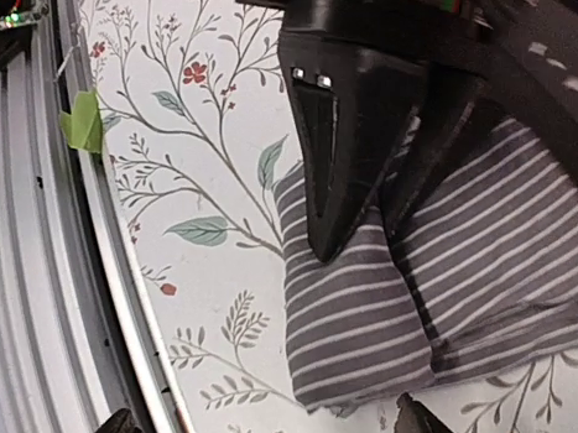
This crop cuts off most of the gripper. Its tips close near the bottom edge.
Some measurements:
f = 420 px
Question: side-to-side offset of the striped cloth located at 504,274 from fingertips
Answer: 8.8 cm right

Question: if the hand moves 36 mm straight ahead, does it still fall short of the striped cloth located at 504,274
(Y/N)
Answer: Y

